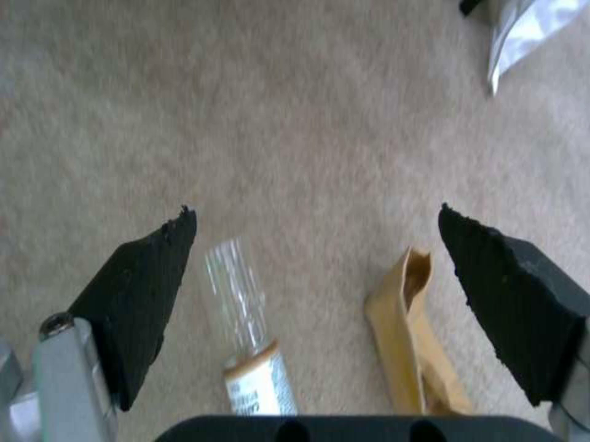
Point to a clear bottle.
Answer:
(243,318)

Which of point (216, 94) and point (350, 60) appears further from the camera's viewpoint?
point (350, 60)

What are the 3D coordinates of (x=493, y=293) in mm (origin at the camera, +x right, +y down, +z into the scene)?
(63, 18, 95)

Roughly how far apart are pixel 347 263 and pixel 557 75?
0.739 meters

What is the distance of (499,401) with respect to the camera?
412 millimetres

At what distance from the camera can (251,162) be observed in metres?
0.329

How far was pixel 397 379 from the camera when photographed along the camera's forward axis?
1.051 ft

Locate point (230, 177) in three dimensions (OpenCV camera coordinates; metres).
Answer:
(-0.070, -0.033, 0.315)

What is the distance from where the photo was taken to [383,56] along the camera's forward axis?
0.464 meters

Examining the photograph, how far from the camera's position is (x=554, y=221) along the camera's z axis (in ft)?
1.880

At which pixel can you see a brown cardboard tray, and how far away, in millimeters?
[409,331], 288 millimeters

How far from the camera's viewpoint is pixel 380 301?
1.072 ft

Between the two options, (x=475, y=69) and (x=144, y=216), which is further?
(x=475, y=69)

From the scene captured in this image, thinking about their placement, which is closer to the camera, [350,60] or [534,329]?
[534,329]

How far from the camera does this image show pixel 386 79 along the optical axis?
45.4cm

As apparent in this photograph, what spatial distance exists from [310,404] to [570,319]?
26.5 centimetres

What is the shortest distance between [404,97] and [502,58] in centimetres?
23.7

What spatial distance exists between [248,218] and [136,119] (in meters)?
0.128

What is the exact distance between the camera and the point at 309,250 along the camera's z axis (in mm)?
338
